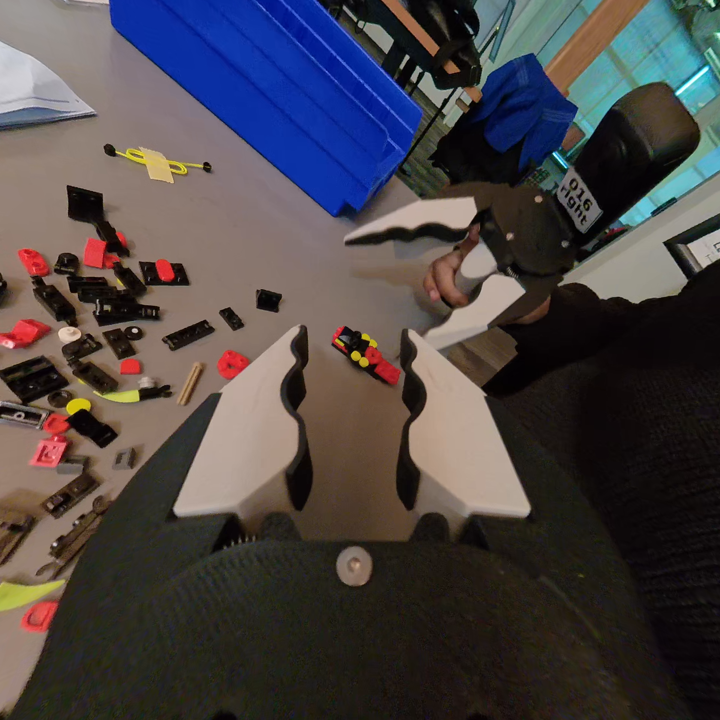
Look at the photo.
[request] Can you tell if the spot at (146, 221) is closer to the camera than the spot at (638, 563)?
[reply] No
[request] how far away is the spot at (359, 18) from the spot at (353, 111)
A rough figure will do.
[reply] 65 inches
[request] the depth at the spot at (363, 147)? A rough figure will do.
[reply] 11 inches
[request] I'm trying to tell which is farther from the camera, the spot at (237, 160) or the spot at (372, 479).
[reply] The spot at (237, 160)
